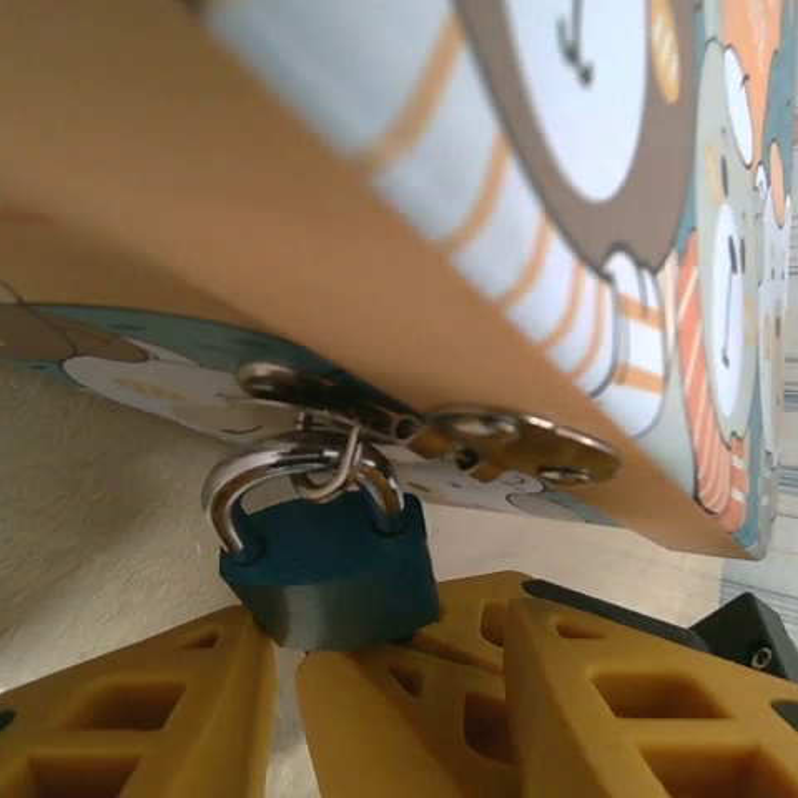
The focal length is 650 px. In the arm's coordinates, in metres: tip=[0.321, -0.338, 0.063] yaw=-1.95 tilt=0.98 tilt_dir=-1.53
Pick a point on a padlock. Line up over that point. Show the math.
Padlock: pixel (331, 574)
Spot straight below the gripper: (195, 563)
Gap right in the picture ≈ -0.015 m (measured in the arm's xy plane; from this camera angle, the point appears right of the landing spot)
Gap up in the picture ≈ 0.014 m
Picture right, in the arm's axes = (cos(yaw), sin(yaw)) = (cos(-1.95), sin(-1.95)) = (-0.370, -0.929)
Picture up, in the arm's axes = (-sin(yaw), cos(yaw)) = (0.929, -0.370)
Move = gap right · picture right + gap up · picture up = -0.015 · (-0.370, -0.929) + 0.014 · (0.929, -0.370) = (0.019, 0.009) m
Goal = tip + move = (0.321, -0.338) + (0.019, 0.009) = (0.340, -0.329) m
Distance to move = √(0.019² + 0.009²) = 0.021 m
Already lined up (within 0.02 m)? 0.021 ≥ 0.02, so no
